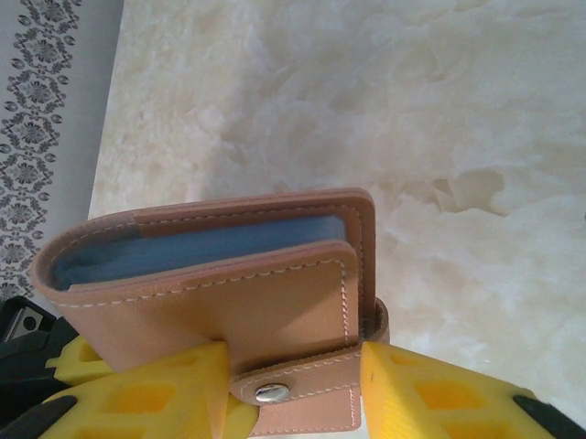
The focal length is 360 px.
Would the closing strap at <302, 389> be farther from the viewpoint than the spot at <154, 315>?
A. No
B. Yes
B
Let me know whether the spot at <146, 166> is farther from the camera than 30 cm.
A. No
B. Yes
B
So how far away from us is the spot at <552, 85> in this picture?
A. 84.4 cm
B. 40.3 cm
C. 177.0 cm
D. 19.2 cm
D
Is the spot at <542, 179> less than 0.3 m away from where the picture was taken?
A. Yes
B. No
A
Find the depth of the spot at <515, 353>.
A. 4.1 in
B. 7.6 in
B
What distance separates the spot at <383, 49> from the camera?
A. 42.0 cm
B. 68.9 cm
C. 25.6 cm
C
